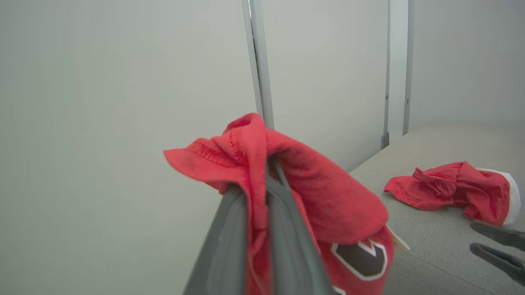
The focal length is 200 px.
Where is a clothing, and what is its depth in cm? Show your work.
Pixel: (454, 184)
Endpoints: (450, 205), (460, 161)
Apparent span = √((460 − 450)² + (205 − 161)²) = 45 px
Actual span ≈ 9.6 cm
Depth = focal length × actual span / apparent span = 200 × 9.6 / 45 = 42.7 cm
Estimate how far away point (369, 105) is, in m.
1.277
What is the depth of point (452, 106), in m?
1.038
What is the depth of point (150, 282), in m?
0.559
